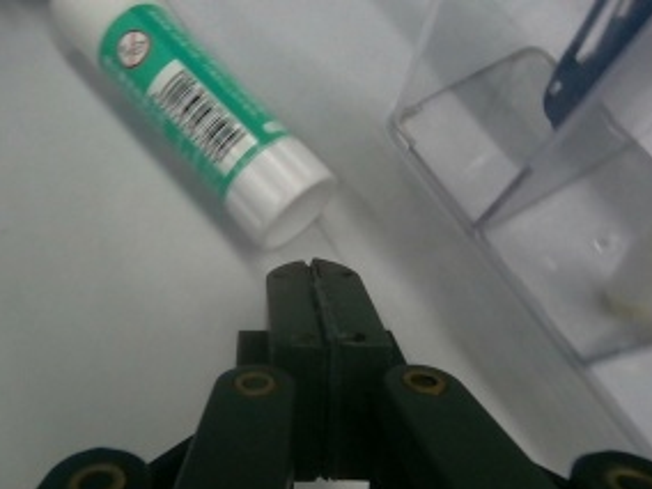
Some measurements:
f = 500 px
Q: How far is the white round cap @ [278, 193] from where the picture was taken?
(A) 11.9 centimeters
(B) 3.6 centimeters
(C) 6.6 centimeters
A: (A) 11.9 centimeters
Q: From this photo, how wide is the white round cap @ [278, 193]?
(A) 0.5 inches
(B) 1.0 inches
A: (B) 1.0 inches
